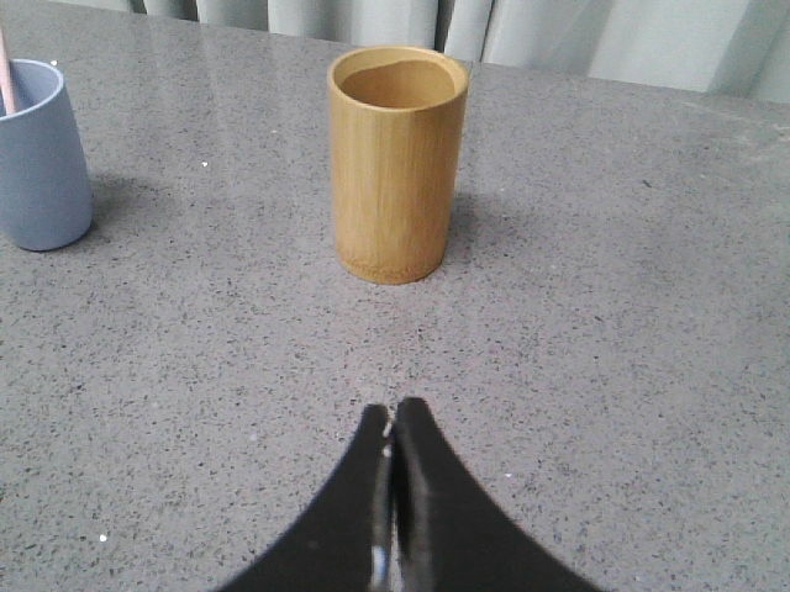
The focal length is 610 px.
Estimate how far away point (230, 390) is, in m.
0.340
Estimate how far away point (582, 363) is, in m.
0.367
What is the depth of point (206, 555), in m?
0.276
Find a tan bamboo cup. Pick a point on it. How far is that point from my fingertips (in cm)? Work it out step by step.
Where the fingertips would meet: pixel (406, 448), depth ≈ 11.7 cm
Tan bamboo cup: pixel (396, 95), depth ≈ 38.5 cm
Ahead = object depth − fingertip depth = 38.5 − 11.7 = 26.8 cm
Right of the fingertips ≈ 0.1 cm
Down from the fingertips ≈ -15.0 cm
Distance = √(ahead² + right² + down²) = √(26.8² + 0.1² + (-15.0)²) = 30.7 cm
